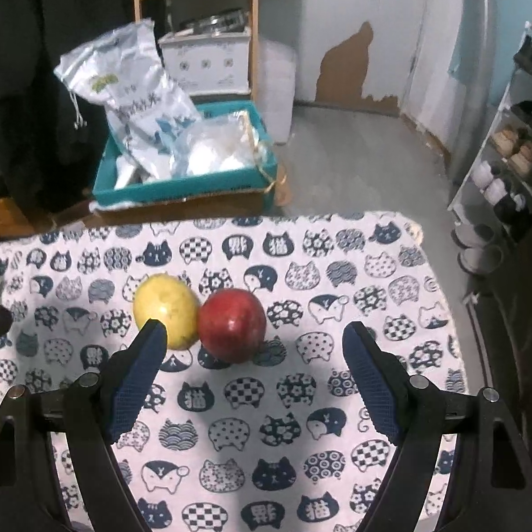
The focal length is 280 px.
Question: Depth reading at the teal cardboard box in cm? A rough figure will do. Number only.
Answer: 47

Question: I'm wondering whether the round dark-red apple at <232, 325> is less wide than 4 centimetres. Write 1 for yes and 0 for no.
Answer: 0

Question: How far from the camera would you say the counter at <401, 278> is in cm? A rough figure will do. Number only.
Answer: 31

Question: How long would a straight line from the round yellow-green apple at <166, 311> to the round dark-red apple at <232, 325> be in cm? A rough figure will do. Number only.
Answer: 6

